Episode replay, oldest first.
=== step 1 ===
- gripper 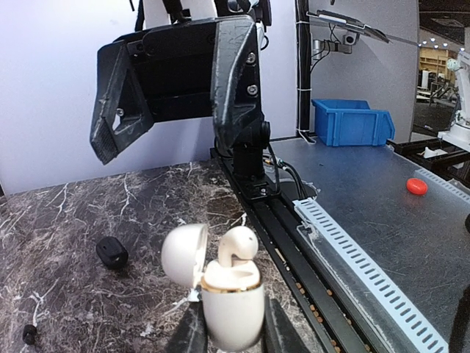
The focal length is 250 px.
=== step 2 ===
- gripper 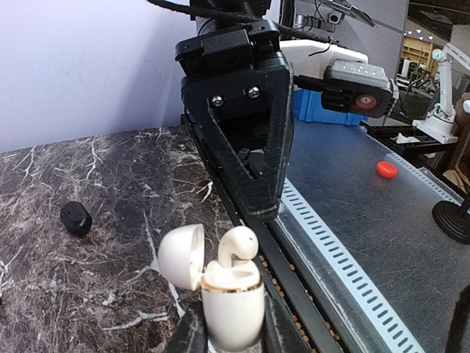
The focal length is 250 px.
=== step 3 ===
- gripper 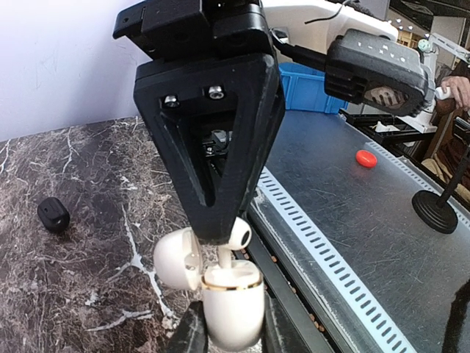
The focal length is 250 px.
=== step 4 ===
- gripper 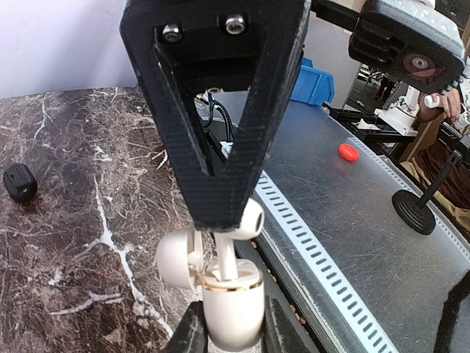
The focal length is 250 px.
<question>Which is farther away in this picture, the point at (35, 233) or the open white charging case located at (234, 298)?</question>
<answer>The point at (35, 233).</answer>
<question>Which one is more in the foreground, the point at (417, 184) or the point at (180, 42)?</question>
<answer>The point at (180, 42).</answer>
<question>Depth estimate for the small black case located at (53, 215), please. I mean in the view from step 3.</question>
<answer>273 mm.</answer>
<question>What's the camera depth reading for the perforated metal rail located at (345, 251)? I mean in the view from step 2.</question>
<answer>301 mm.</answer>
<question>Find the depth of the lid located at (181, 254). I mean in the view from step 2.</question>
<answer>76 mm.</answer>
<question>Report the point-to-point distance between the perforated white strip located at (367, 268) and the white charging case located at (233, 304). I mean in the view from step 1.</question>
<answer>289 mm.</answer>
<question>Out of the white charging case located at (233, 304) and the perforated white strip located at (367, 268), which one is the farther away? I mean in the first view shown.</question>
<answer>The perforated white strip.</answer>
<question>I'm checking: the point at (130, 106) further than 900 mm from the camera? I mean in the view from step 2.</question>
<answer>No.</answer>
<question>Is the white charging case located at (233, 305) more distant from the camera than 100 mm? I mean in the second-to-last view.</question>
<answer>No.</answer>
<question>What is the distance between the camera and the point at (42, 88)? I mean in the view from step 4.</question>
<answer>486 mm.</answer>
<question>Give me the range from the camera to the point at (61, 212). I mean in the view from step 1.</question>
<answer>449 mm.</answer>
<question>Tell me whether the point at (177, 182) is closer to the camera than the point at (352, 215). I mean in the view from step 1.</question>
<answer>No.</answer>
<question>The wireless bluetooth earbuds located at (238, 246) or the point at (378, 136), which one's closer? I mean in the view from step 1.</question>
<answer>The wireless bluetooth earbuds located at (238, 246).</answer>
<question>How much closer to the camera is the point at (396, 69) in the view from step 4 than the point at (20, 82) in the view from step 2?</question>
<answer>388 mm.</answer>
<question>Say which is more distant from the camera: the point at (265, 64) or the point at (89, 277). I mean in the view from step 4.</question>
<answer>The point at (89, 277).</answer>
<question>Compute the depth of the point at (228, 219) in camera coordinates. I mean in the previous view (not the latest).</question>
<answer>104 mm.</answer>
